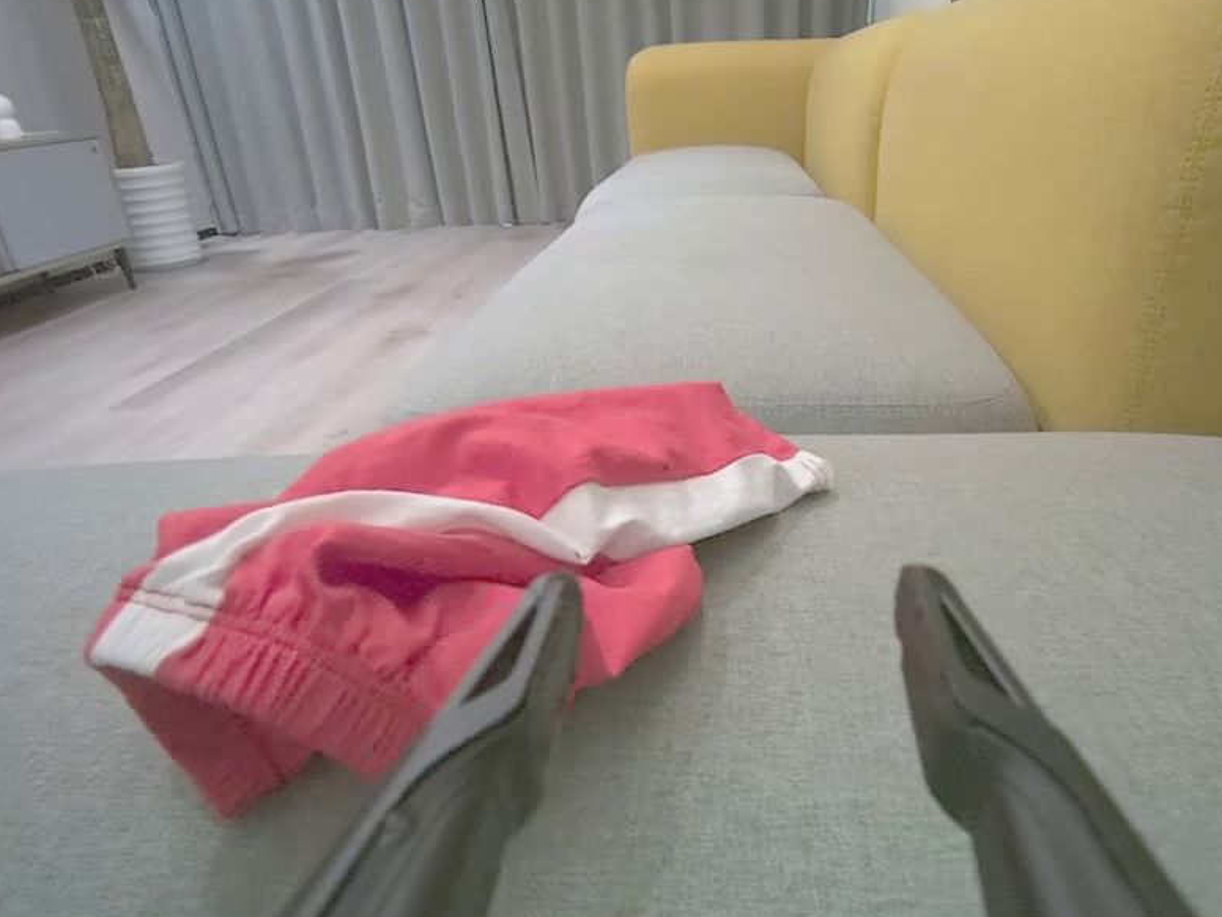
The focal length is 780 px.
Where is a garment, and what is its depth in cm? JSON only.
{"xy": [425, 566], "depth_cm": 20.2}
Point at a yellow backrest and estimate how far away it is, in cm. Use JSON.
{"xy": [1214, 188], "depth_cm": 50.1}
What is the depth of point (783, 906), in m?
0.193
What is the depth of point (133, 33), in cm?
296.9
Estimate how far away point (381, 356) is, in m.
1.844
